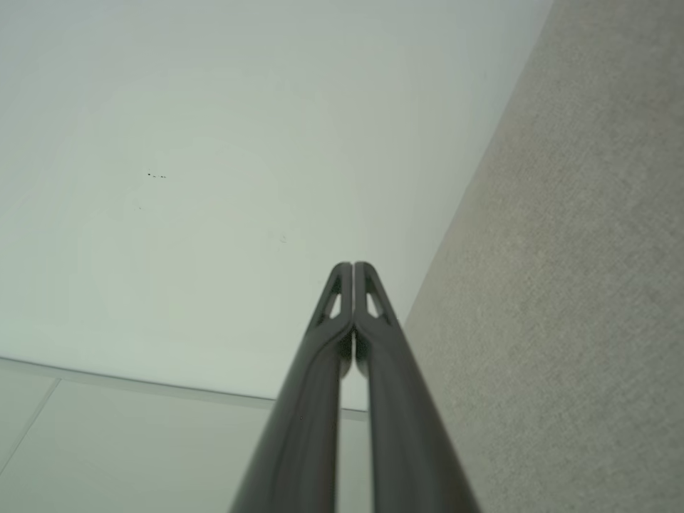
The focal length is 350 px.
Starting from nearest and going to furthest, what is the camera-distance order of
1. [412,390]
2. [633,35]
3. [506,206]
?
[412,390] < [633,35] < [506,206]

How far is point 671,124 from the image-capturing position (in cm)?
15.9

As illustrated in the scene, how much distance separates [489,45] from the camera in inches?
19.49

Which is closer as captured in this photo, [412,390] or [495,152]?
[412,390]

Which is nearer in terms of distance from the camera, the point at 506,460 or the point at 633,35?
the point at 633,35

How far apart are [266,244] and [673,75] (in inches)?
25.37

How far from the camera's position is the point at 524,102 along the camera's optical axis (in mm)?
307

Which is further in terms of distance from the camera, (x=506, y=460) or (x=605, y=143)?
(x=506, y=460)

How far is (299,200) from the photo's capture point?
2.193 feet

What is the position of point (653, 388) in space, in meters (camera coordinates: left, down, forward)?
(-0.140, 0.060, 0.148)

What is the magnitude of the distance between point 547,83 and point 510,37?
0.950ft

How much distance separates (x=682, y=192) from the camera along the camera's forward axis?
149 millimetres

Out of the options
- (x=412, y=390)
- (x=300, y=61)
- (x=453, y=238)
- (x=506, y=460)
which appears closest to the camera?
(x=412, y=390)

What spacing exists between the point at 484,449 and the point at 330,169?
0.49m

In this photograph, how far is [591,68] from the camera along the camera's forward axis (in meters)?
0.22

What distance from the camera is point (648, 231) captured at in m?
0.16

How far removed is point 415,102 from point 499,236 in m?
0.34

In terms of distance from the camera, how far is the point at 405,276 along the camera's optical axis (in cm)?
76.3

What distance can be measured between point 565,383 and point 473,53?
19.24 inches

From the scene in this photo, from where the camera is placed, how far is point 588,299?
0.628 feet

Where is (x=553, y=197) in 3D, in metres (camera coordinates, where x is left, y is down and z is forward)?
(-0.147, -0.041, 0.236)

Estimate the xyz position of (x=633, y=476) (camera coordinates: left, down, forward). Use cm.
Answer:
(-13.4, 10.2, 15.1)

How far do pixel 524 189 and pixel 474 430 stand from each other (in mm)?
202
